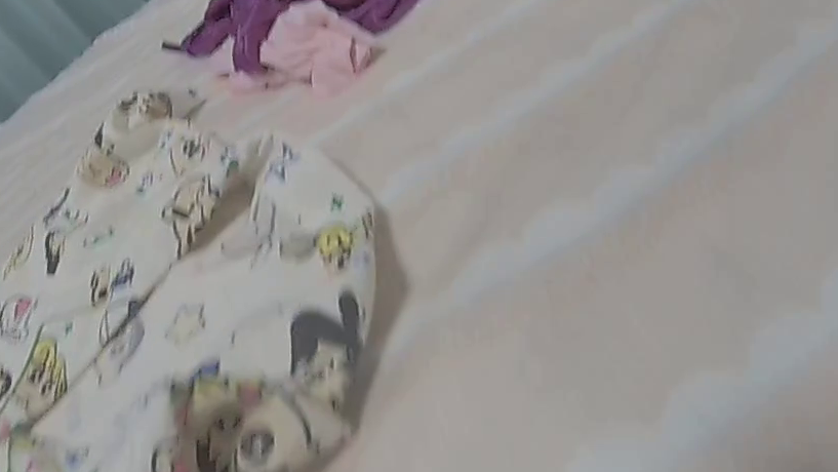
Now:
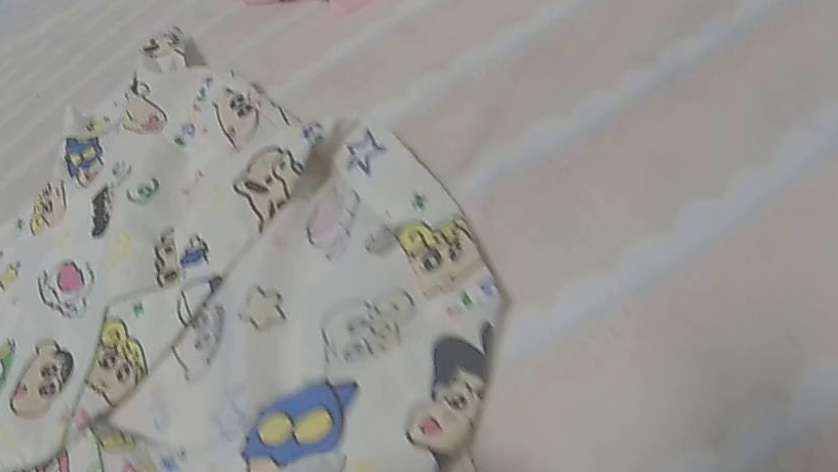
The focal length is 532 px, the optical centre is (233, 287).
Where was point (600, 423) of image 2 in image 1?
out of view
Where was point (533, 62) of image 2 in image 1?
[543, 134]
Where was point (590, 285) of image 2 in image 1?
[620, 450]
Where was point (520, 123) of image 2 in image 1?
[525, 214]
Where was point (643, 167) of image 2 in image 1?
[695, 267]
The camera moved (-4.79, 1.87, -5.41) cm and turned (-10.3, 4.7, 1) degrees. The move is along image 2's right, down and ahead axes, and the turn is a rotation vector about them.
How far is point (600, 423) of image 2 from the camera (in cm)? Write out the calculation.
Match in image 1: out of view, so can't triangulate
Estimated depth ≈ 15.8 cm
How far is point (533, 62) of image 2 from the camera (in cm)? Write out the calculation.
Match in image 1: (543, 134)
Lens distortion: too large to triangulate
Estimated depth ≈ 24.5 cm
